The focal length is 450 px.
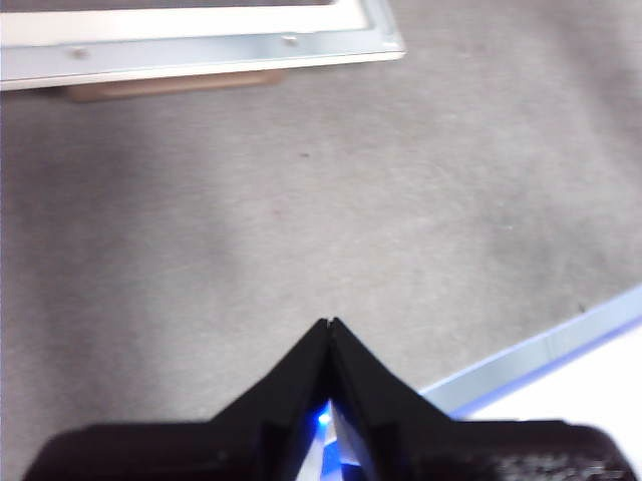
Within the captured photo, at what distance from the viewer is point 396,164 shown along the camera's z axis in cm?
35.6

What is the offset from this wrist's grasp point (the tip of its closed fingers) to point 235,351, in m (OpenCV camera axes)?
(-0.058, 0.037, 0.153)

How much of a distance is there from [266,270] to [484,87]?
0.872 feet

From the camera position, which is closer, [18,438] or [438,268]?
[18,438]

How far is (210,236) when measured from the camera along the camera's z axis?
0.29 metres

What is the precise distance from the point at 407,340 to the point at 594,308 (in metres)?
0.19

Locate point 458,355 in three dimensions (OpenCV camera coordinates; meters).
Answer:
(0.096, 0.084, 0.337)

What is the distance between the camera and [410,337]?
325mm

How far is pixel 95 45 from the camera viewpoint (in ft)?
0.79

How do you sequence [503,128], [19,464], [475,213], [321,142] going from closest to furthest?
[19,464] < [321,142] < [475,213] < [503,128]

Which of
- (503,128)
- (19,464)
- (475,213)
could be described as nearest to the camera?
(19,464)

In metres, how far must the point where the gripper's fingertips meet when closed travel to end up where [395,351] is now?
0.20

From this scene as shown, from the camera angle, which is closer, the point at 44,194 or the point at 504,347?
the point at 44,194

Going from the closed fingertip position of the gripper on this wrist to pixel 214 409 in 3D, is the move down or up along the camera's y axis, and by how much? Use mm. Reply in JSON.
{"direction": "down", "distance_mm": 68}

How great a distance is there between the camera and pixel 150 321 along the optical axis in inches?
10.34

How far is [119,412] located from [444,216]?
0.26 meters

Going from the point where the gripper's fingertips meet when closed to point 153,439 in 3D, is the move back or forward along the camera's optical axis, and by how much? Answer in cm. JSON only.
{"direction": "back", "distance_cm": 6.8}

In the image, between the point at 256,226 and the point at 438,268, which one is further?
the point at 438,268

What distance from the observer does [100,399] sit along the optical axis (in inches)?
9.63

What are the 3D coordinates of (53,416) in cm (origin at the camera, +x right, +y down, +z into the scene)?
(-14.1, 9.0, 23.5)

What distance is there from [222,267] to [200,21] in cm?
14.7

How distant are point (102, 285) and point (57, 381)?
5.4cm

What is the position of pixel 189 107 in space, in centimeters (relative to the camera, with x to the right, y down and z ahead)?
(-9.2, -8.8, 30.1)

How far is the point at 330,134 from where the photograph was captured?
1.112 feet

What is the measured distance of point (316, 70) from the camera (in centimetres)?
34.7

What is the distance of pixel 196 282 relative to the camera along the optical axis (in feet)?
0.91

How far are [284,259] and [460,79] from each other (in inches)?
9.25
